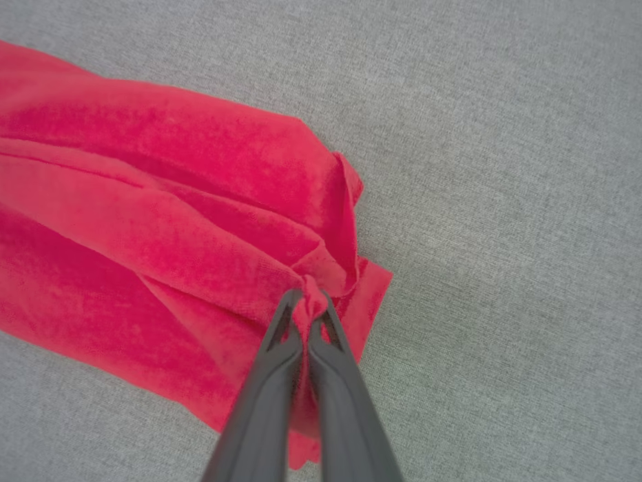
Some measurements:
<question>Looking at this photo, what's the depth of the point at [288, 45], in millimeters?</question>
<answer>Approx. 181 mm.</answer>
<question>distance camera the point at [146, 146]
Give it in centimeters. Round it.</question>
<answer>Approx. 15 cm.</answer>
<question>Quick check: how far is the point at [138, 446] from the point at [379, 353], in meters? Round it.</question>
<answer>Approx. 0.13 m.</answer>
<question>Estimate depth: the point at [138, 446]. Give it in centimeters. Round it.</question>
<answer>Approx. 16 cm.</answer>
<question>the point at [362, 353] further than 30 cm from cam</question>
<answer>No.</answer>
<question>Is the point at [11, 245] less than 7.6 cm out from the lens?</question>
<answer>No.</answer>
